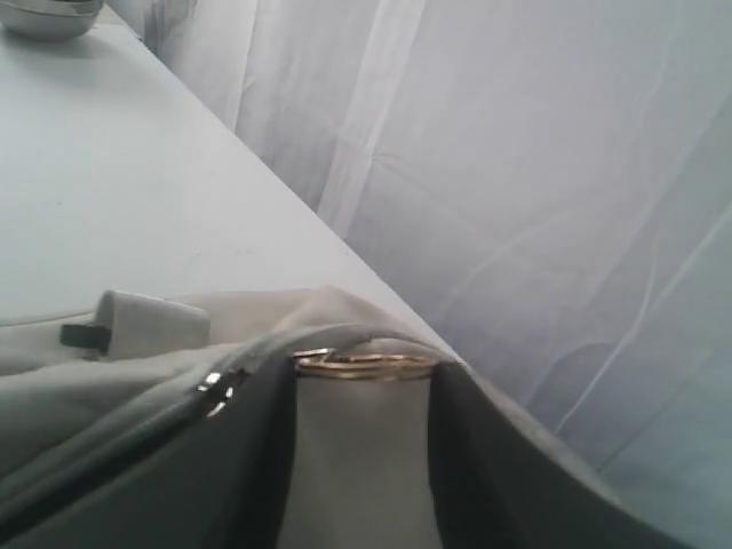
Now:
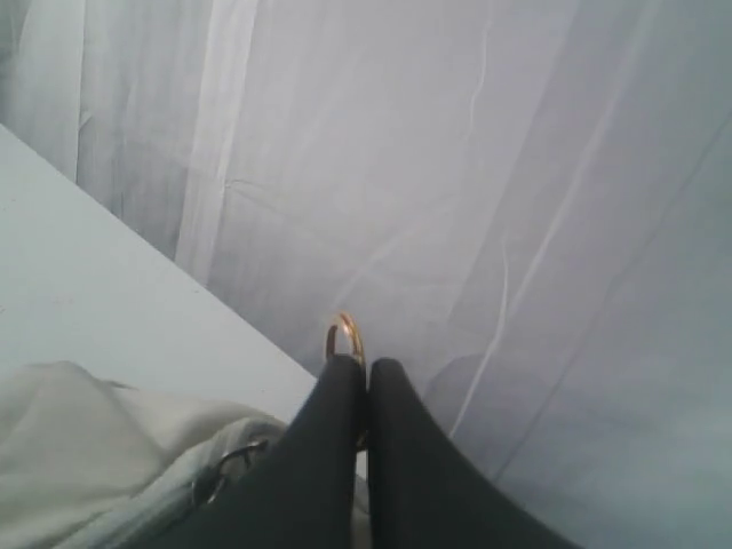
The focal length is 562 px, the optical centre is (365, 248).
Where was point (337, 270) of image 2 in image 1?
[474, 247]
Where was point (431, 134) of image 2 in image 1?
[591, 129]
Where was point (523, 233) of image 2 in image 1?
[675, 235]
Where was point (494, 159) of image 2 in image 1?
[655, 160]
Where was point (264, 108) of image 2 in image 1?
[421, 89]
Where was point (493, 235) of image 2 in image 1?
[643, 232]
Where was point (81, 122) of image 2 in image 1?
[245, 86]
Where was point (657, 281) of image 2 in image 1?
out of view
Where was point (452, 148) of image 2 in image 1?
[611, 144]
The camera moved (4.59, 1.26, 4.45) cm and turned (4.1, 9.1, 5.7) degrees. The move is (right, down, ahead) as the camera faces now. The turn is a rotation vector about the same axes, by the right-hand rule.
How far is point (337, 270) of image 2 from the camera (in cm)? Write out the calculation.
Match in image 1: (474, 247)
Lens distortion: small
With the camera's turn undone = (474, 247) rotated by (-4.1, -9.1, -5.7) degrees = (385, 281)
Shift in x = 385 − 337 = 48 px
Pixels from centre = 385 − 365 = 20 px
Depth = (focal length × move right − pixels from centre × move ahead) ÷ shift = (562 × 4.59 − 20 × 4.45) ÷ 48 = (2579.58 − 89) ÷ 48 = 2490.58 ÷ 48 = 51.9 cm
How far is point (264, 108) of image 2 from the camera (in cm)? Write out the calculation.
Match in image 1: (421, 89)
Lens distortion: small
With the camera's turn undone = (421, 89) rotated by (-4.1, -9.1, -5.7) degrees = (318, 132)
Shift in x = 318 − 264 = 54 px
Pixels from centre = 318 − 365 = -47 px
Depth = (focal length × move right − pixels from centre × move ahead) ÷ shift = (562 × 4.59 − (-47) × 4.45) ÷ 54 = (2579.58 − (-209.15)) ÷ 54 = 2788.73 ÷ 54 = 51.6 cm
